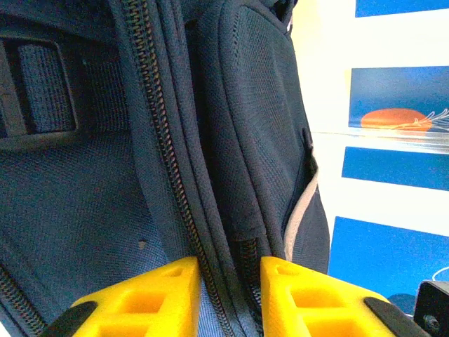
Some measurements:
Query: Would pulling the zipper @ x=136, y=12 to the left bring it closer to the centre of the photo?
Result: no
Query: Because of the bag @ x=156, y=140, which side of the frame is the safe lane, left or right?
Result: right
